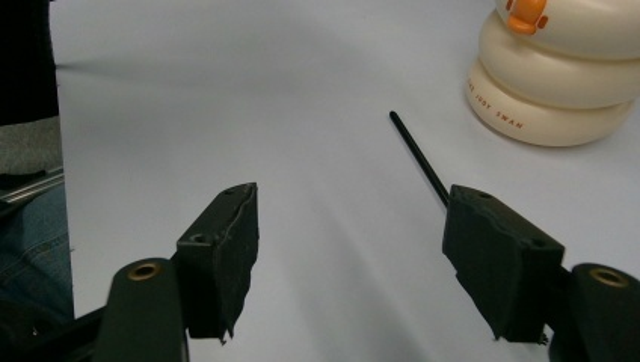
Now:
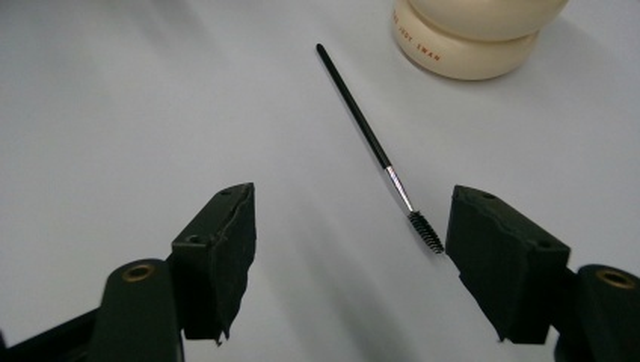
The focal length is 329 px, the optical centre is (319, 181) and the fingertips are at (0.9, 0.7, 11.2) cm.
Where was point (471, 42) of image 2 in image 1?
[554, 110]
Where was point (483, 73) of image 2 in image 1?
[568, 139]
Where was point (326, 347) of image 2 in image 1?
out of view
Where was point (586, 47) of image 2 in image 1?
out of view
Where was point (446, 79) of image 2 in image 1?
[528, 145]
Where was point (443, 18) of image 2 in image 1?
[522, 85]
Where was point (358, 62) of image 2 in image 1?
[433, 129]
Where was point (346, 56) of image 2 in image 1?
[421, 123]
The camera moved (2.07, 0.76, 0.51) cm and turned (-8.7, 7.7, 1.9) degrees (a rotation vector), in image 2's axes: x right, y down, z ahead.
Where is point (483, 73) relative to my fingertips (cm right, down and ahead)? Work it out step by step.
Match in image 1: (568, 139)
Lens distortion: small
With the camera's turn undone = (568, 139) rotated by (8.7, -7.7, -1.9) degrees = (509, 86)
Shift in x = 509 - 483 = 26 px
Pixels from centre = 509 - 319 = 190 px
Depth = (focal length * move right - pixels from centre * move ahead) / shift = (329 * 2.07 - 190 * 0.51) / 26 = (681.03 - 96.9) / 26 = 584.13 / 26 = 22.5 cm
Right of the camera = (x - centre x) * depth / focal length = (483 - 319) * 22.5 / 329 = 11.2 cm
Down from the camera = (y - centre y) * depth / focal length = (73 - 181) * 22.5 / 329 = -7.4 cm
From the fingertips = (right, down, depth) - fingertips = (11.2, -7.4, 22.5) - (0.9, 0.7, 11.2) = (10.3, -8.1, 11.3) cm
Between the fingers? no
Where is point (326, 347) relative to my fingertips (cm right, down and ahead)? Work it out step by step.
Match in image 1: out of view, so can't triangulate
Depth: about 15.2 cm
Right of the camera = (x - centre x) * depth / focal length = (326 - 319) * 15.2 / 329 = 0.3 cm
Down from the camera = (y - centre y) * depth / focal length = (347 - 181) * 15.2 / 329 = 7.7 cm
From the fingertips = (right, down, depth) - fingertips = (0.3, 7.7, 15.2) - (0.9, 0.7, 11.2) = (-0.6, 7.0, 4.0) cm
Between the fingers? no
